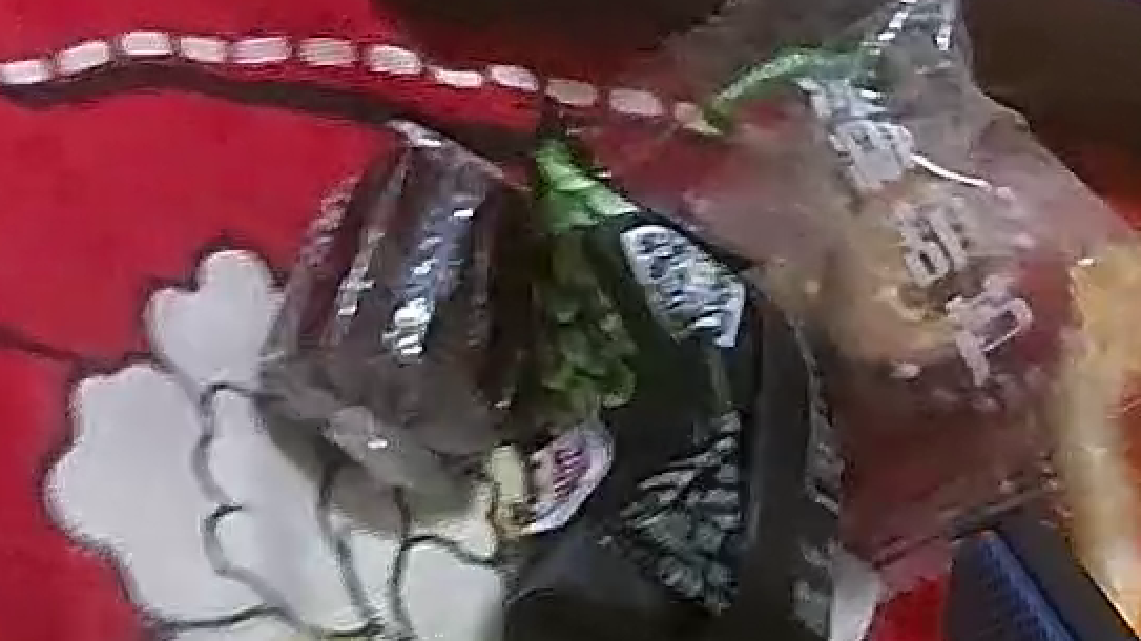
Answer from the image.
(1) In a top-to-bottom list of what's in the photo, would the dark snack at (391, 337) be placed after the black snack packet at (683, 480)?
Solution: No
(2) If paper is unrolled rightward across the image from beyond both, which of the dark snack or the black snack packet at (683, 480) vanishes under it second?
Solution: The black snack packet
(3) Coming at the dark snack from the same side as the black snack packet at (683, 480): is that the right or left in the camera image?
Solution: Right
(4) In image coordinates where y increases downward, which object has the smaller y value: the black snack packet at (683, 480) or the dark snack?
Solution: The dark snack
